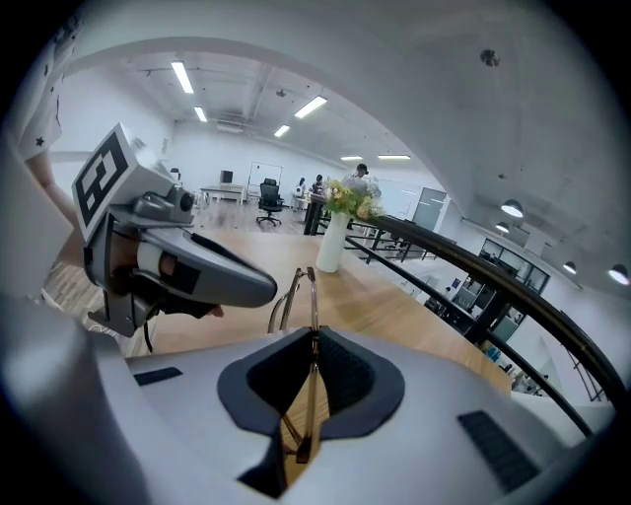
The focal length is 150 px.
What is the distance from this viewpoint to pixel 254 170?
5.04 m

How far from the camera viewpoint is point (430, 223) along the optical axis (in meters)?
3.93

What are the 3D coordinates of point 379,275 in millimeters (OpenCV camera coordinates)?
(296, 103, 663)

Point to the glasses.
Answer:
(315, 295)

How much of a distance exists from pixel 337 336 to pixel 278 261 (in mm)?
499

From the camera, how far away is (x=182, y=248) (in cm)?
7.0

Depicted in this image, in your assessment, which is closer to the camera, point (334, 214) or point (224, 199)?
point (334, 214)

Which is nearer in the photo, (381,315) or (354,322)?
(354,322)

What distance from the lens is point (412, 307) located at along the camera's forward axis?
479 mm

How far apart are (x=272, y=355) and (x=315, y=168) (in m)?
6.54

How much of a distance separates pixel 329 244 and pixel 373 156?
19.684ft

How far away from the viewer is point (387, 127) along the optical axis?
4.923 ft

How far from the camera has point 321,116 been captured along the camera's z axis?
11.077 feet

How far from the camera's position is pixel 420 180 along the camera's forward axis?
404.4cm

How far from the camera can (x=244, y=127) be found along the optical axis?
13.792 feet

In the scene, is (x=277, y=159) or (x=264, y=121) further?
(x=277, y=159)

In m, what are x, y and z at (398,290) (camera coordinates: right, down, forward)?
(0.352, 0.156, 0.576)

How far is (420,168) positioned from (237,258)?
5.93m
